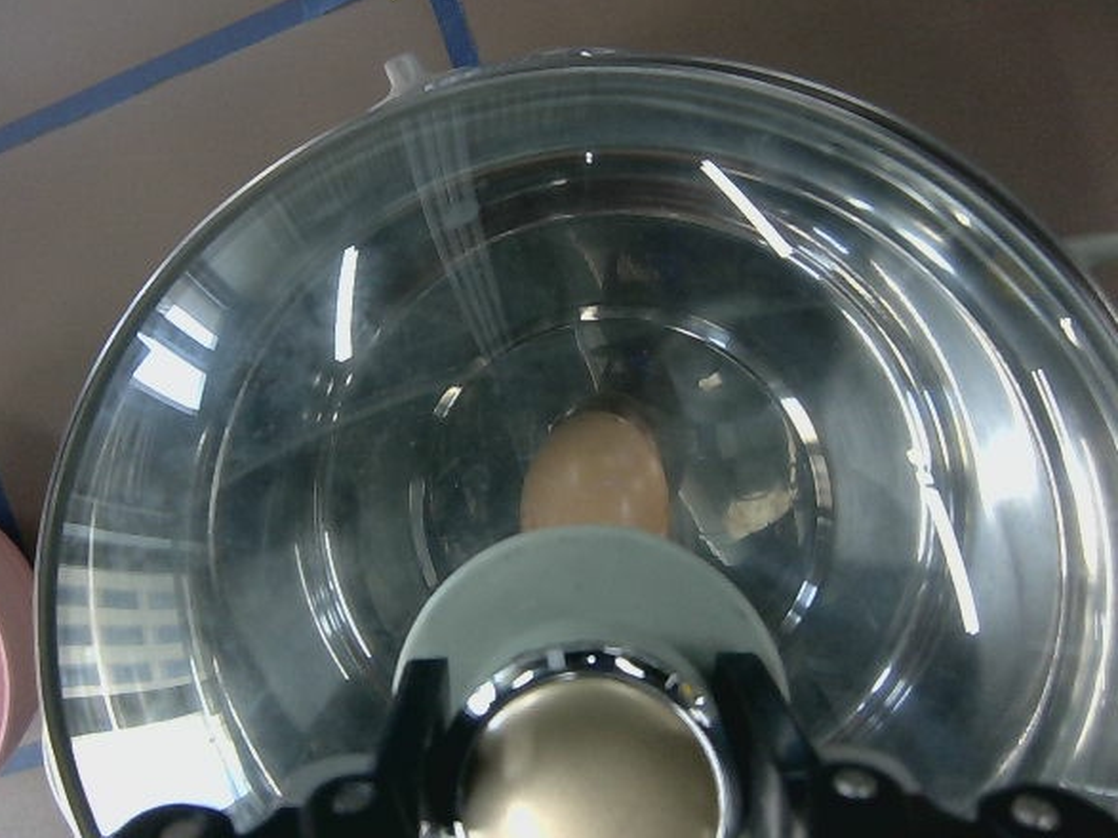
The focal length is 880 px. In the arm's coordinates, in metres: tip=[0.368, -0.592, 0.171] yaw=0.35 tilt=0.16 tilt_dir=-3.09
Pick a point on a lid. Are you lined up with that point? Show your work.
Lid: at (865, 370)
Where the gripper would land: (579, 705)
Error right in the picture ≈ 0.073 m
Error up in the picture ≈ 0.056 m
Picture right, in the arm's axes = (cos(yaw), sin(yaw)) = (cos(0.35), sin(0.35)) = (0.939, 0.343)
Picture up, in the arm's axes = (-sin(yaw), cos(yaw)) = (-0.343, 0.939)
Move = error right · picture right + error up · picture up = 0.073 · (0.939, 0.343) + 0.056 · (-0.343, 0.939) = (0.049, 0.078) m
Goal = tip + move = (0.368, -0.592) + (0.049, 0.078) = (0.417, -0.514) m
Distance to move = √(0.049² + 0.078²) = 0.092 m
Lined up (within 0.02 m)? 0.092 ≥ 0.02, so no
